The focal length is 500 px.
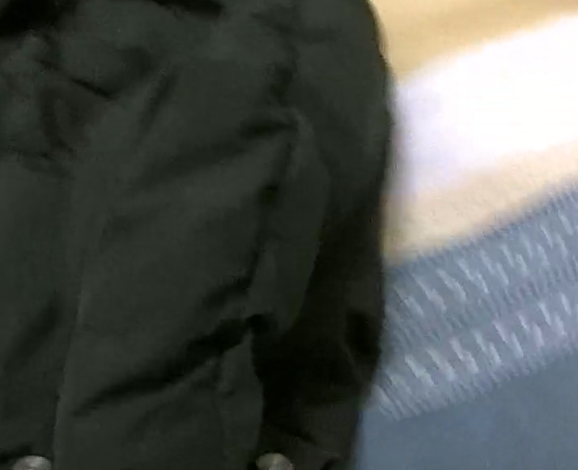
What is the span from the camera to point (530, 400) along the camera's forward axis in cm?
13.2

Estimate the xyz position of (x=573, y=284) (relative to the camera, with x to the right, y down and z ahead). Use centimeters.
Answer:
(9.7, 1.5, 14.6)

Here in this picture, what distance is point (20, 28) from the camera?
0.263m

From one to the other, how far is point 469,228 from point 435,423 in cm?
6.6

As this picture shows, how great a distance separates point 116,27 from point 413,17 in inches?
5.53

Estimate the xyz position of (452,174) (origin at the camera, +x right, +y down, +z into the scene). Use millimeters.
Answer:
(62, -22, 180)

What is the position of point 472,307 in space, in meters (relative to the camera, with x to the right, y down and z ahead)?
(0.060, 0.022, 0.152)

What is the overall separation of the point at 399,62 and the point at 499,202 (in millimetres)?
81

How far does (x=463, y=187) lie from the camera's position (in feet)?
0.578

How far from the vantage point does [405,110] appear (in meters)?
0.199

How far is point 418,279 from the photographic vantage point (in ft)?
0.538

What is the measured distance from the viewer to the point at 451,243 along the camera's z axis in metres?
0.167

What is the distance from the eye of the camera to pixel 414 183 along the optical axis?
18.3 centimetres

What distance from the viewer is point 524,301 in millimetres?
147

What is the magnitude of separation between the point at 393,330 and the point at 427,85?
105 millimetres

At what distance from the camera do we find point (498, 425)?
132 millimetres
